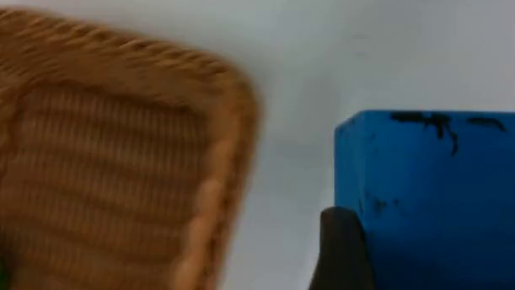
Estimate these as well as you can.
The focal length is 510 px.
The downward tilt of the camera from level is 80 deg.
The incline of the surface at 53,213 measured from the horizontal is 1 deg.
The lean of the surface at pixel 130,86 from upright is 17 deg.
